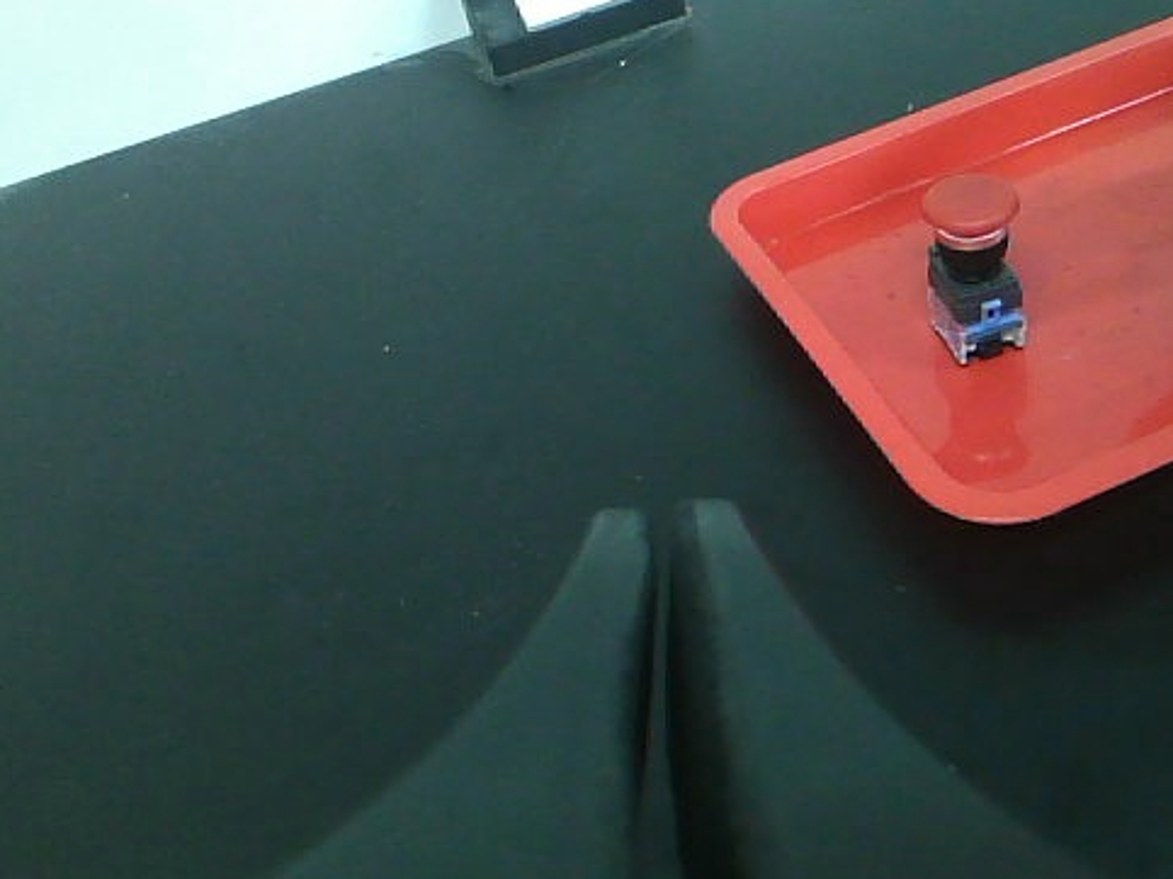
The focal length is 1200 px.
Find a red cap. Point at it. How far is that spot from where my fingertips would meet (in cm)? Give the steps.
Where the fingertips would meet: at (669, 583), depth ≈ 12.0 cm
Red cap: at (970, 207), depth ≈ 47.9 cm
Forward = object depth − fingertip depth = 47.9 − 12.0 = 35.9 cm
Right of the fingertips ≈ 12.0 cm
Down from the fingertips ≈ -6.1 cm
Distance = √(forward² + right² + down²) = √(35.9² + 12.0² + (-6.1)²) = 38.3 cm
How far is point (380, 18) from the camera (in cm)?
88.3
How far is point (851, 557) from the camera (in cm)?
44.9
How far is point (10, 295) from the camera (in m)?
0.731
